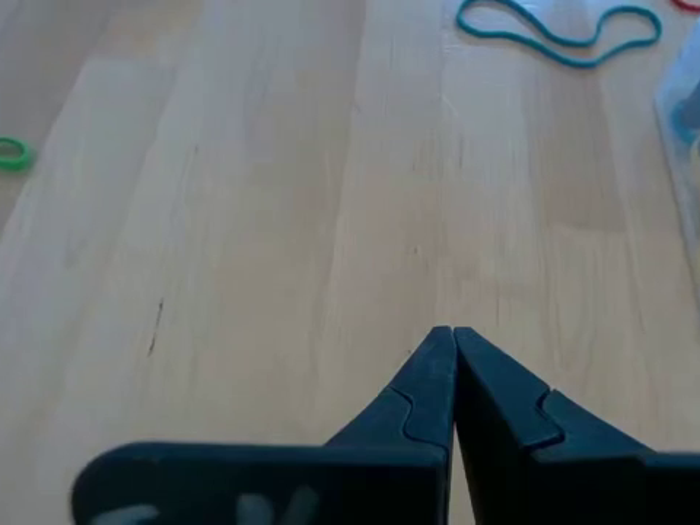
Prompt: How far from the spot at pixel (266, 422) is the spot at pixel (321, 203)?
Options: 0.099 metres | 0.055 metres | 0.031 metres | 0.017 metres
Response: 0.099 metres

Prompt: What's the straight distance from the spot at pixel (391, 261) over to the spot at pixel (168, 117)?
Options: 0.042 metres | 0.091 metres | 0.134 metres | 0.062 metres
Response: 0.134 metres

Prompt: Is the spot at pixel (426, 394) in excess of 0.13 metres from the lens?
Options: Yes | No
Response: No

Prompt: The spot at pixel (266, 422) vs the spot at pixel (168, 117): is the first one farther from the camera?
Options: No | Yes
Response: No

